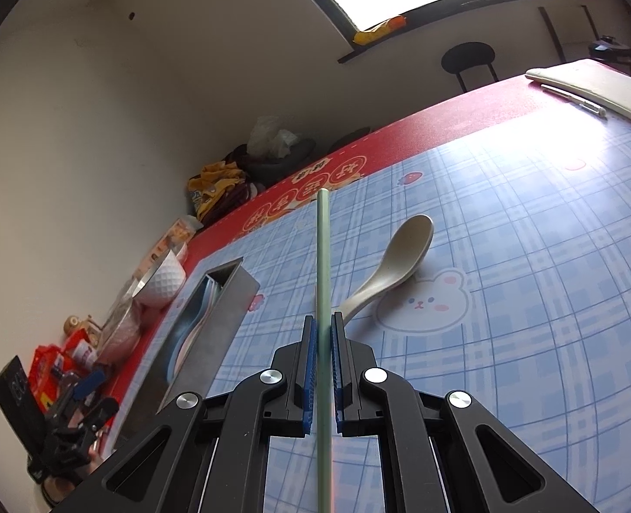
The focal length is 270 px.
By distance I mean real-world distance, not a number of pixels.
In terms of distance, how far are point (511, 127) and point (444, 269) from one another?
8.78 inches

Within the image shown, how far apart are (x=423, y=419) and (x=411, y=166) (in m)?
0.301

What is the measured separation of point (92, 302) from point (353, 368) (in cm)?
92.5

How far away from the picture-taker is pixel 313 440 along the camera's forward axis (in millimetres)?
134

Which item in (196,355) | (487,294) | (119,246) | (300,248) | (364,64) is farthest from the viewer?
(364,64)

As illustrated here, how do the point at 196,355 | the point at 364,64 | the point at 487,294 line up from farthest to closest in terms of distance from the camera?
1. the point at 364,64
2. the point at 196,355
3. the point at 487,294

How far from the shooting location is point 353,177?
0.381 meters

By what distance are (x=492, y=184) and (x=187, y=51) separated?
5.116 ft

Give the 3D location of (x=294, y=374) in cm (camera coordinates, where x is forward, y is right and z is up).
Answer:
(8.0, -0.7, -3.8)

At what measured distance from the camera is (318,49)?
3.033 ft

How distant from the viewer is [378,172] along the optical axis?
33.9 cm

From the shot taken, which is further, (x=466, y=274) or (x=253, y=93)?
(x=253, y=93)

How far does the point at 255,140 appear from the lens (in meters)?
1.085

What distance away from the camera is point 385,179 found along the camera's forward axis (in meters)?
0.313

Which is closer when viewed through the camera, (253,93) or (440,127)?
(440,127)

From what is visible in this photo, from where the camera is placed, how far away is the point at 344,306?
172 mm

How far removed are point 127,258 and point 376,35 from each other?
1.305 metres

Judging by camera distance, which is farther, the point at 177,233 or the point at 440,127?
the point at 177,233

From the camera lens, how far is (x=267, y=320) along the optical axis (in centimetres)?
25.4

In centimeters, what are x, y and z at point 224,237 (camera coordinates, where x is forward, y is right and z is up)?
(58.8, -20.9, 4.3)

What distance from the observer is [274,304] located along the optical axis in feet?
0.876

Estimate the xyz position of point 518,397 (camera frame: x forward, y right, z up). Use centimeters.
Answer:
(8.4, 9.3, -6.5)

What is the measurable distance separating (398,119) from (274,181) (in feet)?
2.040
